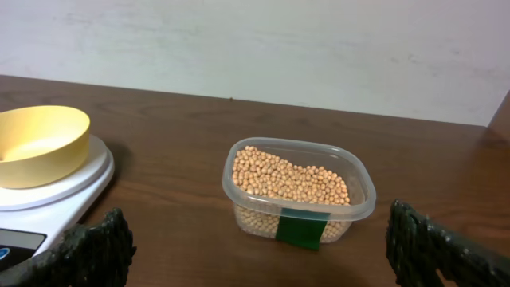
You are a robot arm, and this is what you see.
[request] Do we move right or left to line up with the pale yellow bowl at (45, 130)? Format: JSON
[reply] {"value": "left"}
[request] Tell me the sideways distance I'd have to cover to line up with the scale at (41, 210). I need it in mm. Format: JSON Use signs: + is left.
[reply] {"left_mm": 219}
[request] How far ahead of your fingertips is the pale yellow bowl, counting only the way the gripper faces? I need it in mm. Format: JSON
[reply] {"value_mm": 226}
